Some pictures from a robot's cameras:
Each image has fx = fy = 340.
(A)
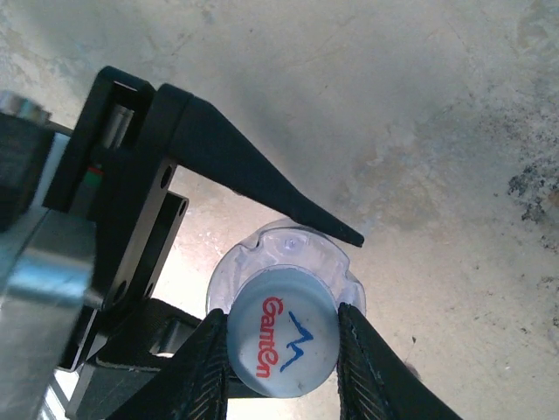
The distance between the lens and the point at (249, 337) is 3.4 inches.
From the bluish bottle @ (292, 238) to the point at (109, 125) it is 2.7 inches.
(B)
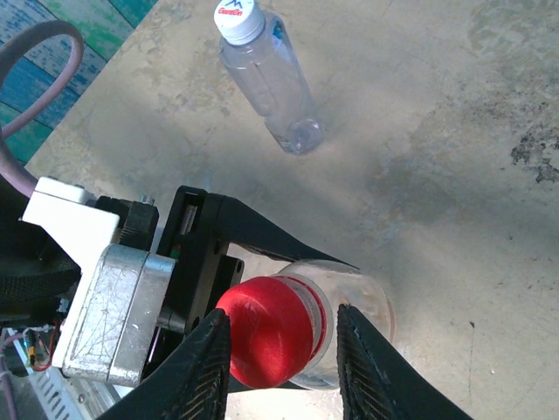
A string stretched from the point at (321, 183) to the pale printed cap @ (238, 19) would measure 7.4 inches.
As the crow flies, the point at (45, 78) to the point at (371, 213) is 23.0 inches.
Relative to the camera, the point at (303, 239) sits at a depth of 14.2 inches.
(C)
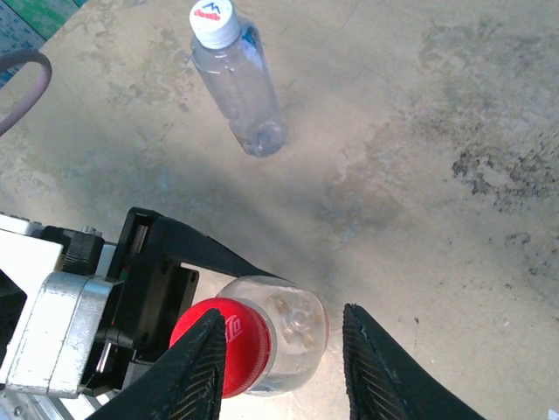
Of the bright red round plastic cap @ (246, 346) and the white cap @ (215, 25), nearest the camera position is the bright red round plastic cap.
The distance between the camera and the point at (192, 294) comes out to 9.5 inches.
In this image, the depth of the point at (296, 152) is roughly 15.4 inches.
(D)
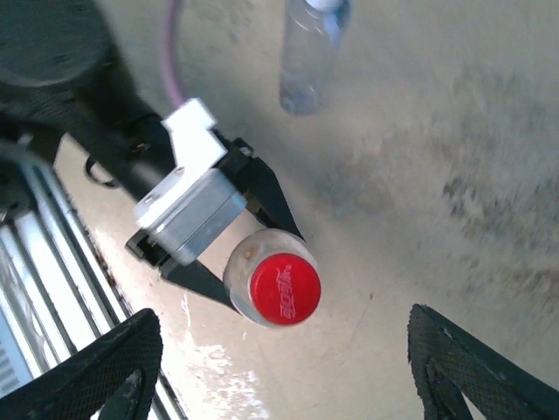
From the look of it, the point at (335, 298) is 15.0 inches from the camera.
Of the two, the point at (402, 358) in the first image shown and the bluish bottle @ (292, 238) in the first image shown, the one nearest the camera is the bluish bottle @ (292, 238) in the first image shown.
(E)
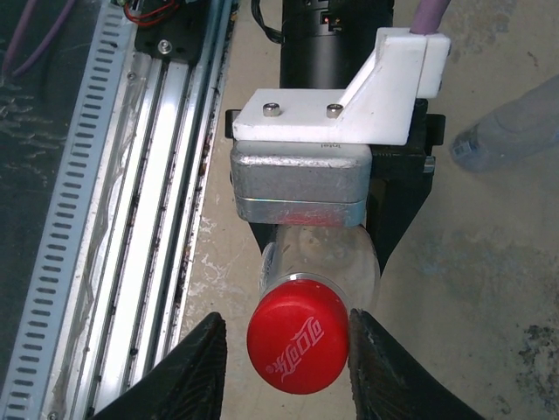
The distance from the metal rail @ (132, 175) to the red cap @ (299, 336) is 12.8 inches.
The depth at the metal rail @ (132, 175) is 14.4 inches.
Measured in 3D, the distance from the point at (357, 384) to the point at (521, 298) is 15.6 inches.
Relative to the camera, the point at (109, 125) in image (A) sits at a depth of 4.0 inches.
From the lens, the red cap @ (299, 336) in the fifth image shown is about 3.7 inches away.
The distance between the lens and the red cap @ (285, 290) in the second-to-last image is 5.6 inches.
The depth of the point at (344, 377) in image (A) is 3.4 inches.
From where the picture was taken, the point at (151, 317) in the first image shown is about 5.5 inches away.
